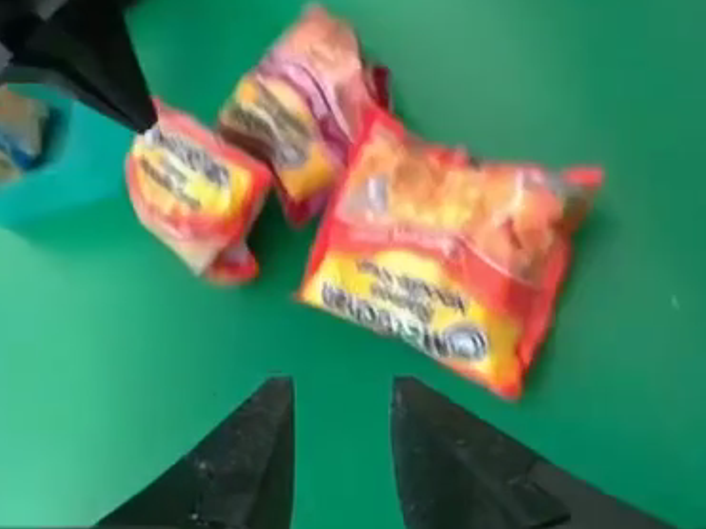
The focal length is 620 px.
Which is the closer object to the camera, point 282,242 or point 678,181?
point 678,181

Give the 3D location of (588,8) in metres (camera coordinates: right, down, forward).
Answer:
(0.132, -0.144, 0.371)

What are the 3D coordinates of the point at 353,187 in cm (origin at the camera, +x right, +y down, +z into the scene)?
(-0.1, -4.3, 34.8)

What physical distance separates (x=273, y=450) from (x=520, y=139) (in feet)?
1.054

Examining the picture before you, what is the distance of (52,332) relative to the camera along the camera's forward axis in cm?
48.5

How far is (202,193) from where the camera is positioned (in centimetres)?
37.5

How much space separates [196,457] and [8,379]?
1.665 feet

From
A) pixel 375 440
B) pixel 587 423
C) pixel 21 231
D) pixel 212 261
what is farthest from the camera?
pixel 21 231

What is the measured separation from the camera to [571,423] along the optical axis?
1.012 feet

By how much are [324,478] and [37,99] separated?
430 mm

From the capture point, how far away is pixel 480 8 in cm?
40.2

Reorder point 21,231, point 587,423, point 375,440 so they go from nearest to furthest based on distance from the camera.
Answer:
1. point 587,423
2. point 375,440
3. point 21,231

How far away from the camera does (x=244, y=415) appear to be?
0.086 m

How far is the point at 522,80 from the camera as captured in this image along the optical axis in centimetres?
37.5

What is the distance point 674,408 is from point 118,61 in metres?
0.308

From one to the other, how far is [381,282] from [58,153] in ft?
1.202

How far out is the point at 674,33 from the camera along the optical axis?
346mm

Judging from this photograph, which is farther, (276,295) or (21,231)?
(21,231)

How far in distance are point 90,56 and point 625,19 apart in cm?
28.4

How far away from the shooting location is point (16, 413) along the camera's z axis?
18.73 inches

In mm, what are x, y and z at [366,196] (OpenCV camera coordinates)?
(6, -37, 346)

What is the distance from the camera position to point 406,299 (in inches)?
12.64

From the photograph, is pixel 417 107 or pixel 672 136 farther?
pixel 417 107
